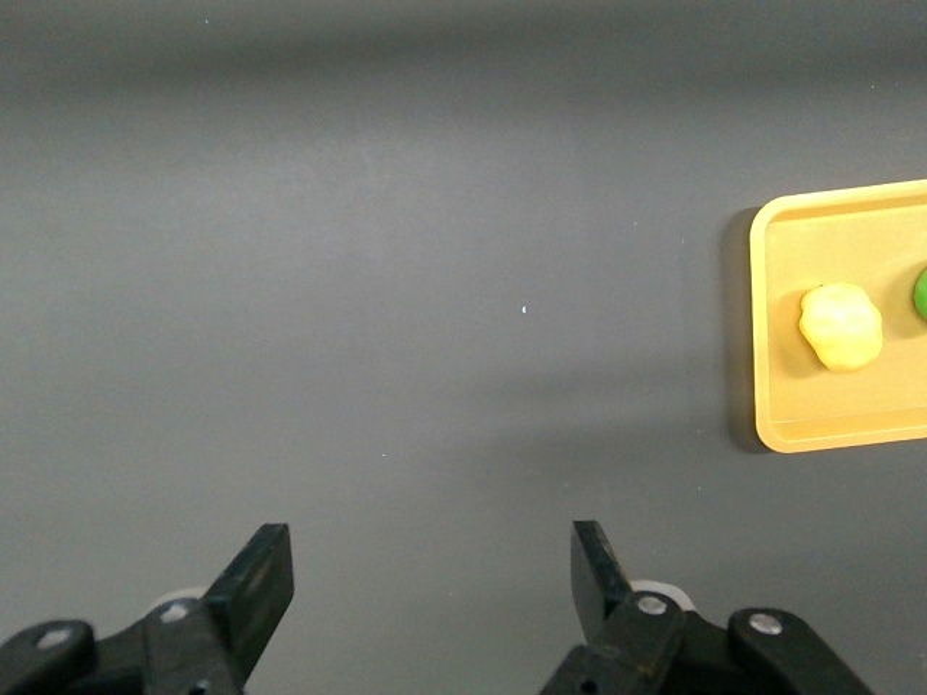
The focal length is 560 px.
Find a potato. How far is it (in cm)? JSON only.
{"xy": [840, 326], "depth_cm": 54.1}
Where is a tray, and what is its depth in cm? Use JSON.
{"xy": [832, 430], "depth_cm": 59.4}
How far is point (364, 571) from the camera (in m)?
0.633
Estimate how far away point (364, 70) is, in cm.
55.5
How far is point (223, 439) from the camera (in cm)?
61.1
